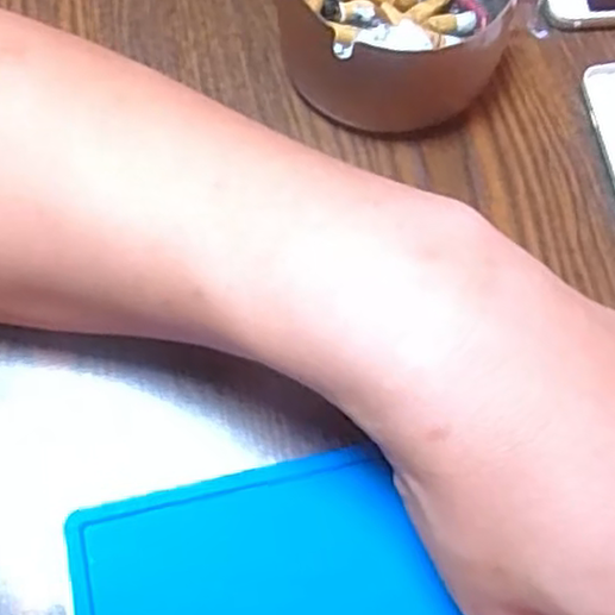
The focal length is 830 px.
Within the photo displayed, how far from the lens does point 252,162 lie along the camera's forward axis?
217 mm

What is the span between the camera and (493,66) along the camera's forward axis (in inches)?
12.93

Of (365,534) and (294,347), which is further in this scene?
(365,534)

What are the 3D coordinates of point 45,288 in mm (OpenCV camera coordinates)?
(-76, -5, 235)

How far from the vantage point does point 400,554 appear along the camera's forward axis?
0.272 m

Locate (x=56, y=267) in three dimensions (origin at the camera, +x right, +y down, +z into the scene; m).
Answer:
(-0.070, -0.011, 0.226)

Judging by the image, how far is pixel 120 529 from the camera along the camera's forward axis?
0.268m

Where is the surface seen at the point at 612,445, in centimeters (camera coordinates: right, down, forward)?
(7.0, 3.2, 19.6)

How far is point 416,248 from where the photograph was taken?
20.0cm

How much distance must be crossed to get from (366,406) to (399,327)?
22mm

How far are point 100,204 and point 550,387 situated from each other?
0.121 meters

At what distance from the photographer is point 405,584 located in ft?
0.880

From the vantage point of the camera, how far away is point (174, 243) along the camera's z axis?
0.210 m

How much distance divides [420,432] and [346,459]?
0.087 meters

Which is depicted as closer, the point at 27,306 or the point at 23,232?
the point at 23,232

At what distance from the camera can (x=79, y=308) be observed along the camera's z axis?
23.9cm

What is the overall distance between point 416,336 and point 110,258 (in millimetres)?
83

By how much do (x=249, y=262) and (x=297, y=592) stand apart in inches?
4.82

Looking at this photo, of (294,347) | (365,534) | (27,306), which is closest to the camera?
(294,347)

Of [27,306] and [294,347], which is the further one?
[27,306]

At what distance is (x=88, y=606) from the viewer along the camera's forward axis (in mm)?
259

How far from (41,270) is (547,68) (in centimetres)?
22.4

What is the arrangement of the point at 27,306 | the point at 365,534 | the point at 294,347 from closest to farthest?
1. the point at 294,347
2. the point at 27,306
3. the point at 365,534
